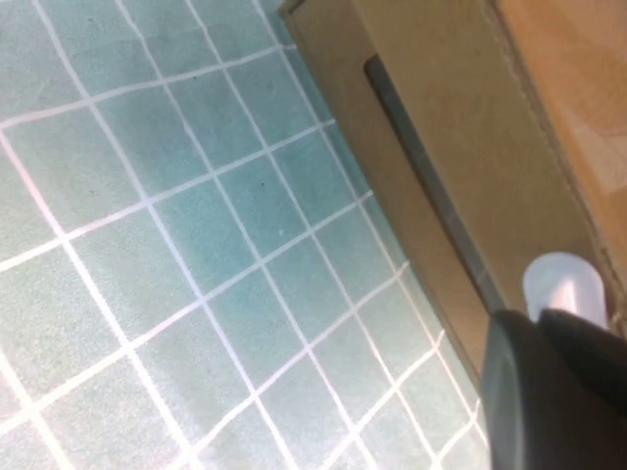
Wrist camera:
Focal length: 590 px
1. Between pixel (261, 455) and pixel (223, 130), how much farther out is the latter?
(A) 2.6 cm
(B) 1.7 cm
(C) 3.9 cm
C
2. Which object has the greater depth, pixel (401, 281) or pixel (216, 111)?
(A) pixel (216, 111)
(B) pixel (401, 281)
B
3. Pixel (216, 111) is how far from pixel (308, 321)?
(A) 6.0 cm
(B) 11.4 cm
B
4. In this image, is pixel (121, 166) over 10 cm away from the camera?
(A) No
(B) Yes
B
5. What's the depth of pixel (256, 82) in this frame?
(A) 31.7 cm
(B) 16.2 cm
A
6. How far away from the viewer does pixel (308, 321) sit?
(A) 14.1 cm
(B) 60.7 cm
(C) 6.8 cm
(D) 29.2 cm
D
7. how far is pixel (121, 166) from pixel (261, 455) in real life
(A) 13.6 cm
(B) 57.1 cm
(C) 27.9 cm
A
